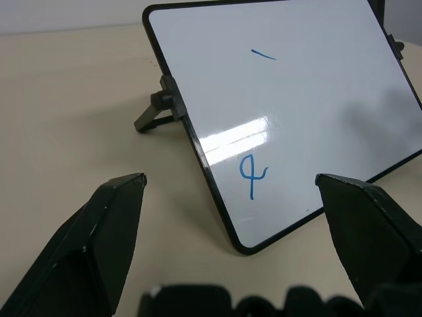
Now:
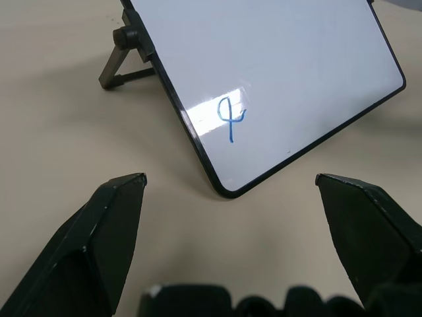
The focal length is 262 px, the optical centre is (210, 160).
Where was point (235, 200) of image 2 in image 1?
[251, 256]
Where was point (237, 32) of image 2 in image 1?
[264, 92]
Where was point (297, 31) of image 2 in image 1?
[323, 89]
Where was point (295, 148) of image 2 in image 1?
[314, 206]
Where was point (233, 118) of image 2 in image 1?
[255, 175]
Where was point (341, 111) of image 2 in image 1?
[365, 168]
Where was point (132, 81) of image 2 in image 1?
[164, 125]
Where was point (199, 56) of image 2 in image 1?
[226, 116]
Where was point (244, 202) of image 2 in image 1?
[260, 257]
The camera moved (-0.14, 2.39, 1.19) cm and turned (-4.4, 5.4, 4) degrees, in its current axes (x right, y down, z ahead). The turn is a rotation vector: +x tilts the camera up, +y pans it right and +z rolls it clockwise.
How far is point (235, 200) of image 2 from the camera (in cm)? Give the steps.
Same point in image 1: (251, 256)
Lens distortion: small
Corrected for the turn = (251, 256) rotated by (4.4, -5.4, -4) degrees = (231, 231)
Shift in y = 231 - 200 = 31 px
Pixels from centre = 231 - 160 = 71 px
Depth = (focal length * move down - pixels from centre * move ahead) / shift = (262 * 2.39 - 71 * 1.19) / 31 = (626.18 - 84.49) / 31 = 541.69 / 31 = 17.5 cm
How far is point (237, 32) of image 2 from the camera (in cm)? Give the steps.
Same point in image 1: (264, 92)
Lens distortion: small
Corrected for the turn = (264, 92) rotated by (4.4, -5.4, -4) degrees = (234, 68)
Shift in y = 68 - 32 = 36 px
Pixels from centre = 68 - 160 = -92 px
Depth = (focal length * move down - pixels from centre * move ahead) / shift = (262 * 2.39 - (-92) * 1.19) / 36 = (626.18 - (-109.48)) / 36 = 735.66 / 36 = 20.4 cm
